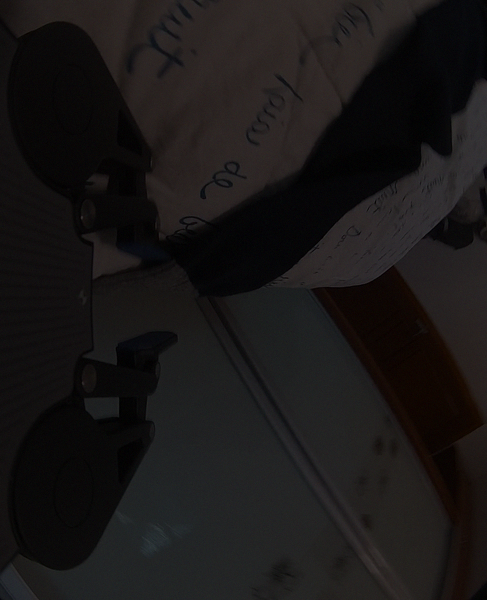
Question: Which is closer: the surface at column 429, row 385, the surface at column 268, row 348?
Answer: surface at column 268, row 348

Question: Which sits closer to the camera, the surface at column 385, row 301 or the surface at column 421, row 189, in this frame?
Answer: surface at column 421, row 189

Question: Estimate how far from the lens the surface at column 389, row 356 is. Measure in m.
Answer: 2.11

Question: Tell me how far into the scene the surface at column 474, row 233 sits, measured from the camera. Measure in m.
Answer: 1.60

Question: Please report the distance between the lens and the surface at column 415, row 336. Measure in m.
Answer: 1.97

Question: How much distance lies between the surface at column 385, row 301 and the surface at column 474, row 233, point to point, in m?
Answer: 1.00

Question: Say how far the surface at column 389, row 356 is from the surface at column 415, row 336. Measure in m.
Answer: 0.29

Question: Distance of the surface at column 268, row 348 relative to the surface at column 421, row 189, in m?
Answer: 0.62

